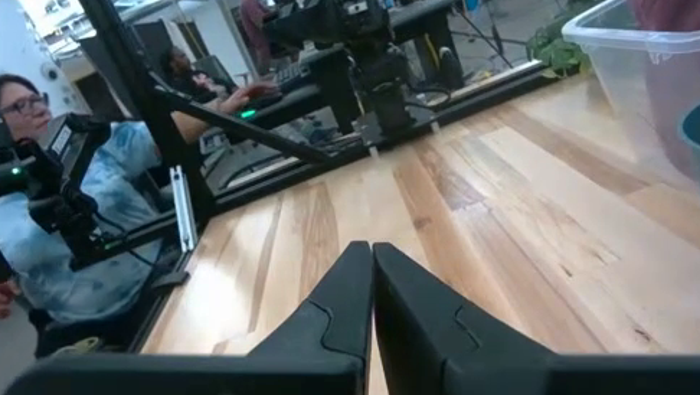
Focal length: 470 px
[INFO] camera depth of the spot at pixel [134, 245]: 824 millimetres
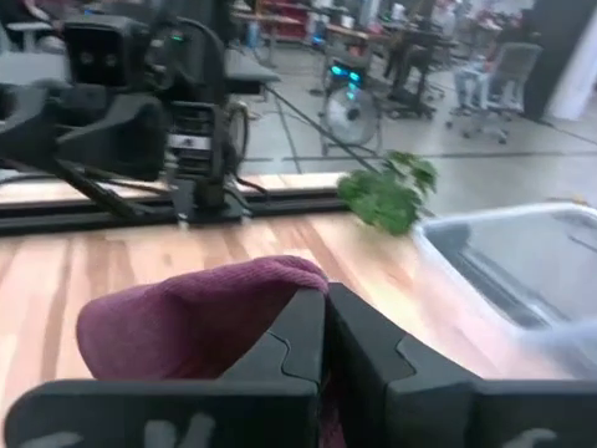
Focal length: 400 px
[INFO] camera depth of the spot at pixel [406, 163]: 728 millimetres
